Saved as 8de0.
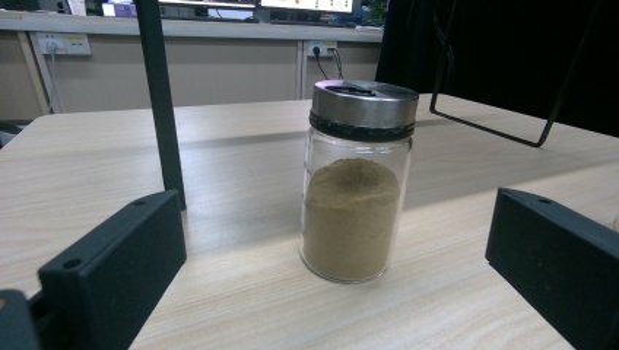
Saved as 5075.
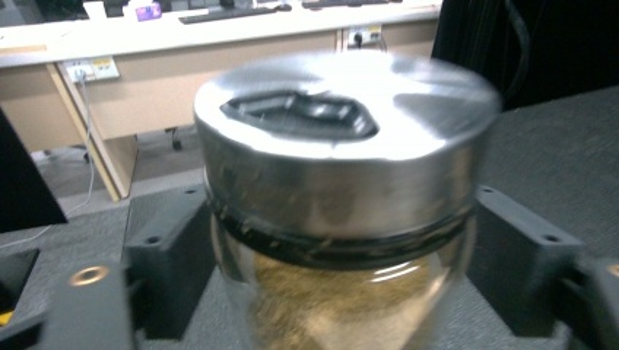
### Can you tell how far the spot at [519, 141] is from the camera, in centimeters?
~29.2 centimetres.

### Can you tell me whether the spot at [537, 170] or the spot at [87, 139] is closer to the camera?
The spot at [537, 170].

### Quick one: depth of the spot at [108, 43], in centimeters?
~122.4 centimetres.

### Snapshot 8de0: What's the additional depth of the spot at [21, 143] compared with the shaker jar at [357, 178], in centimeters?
~21.5 centimetres.

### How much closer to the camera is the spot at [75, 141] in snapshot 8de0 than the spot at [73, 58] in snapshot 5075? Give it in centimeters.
79.7 centimetres.

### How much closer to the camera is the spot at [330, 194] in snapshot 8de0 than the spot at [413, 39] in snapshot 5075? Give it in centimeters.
147.0 centimetres.

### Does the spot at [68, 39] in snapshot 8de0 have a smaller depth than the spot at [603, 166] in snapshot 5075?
No.

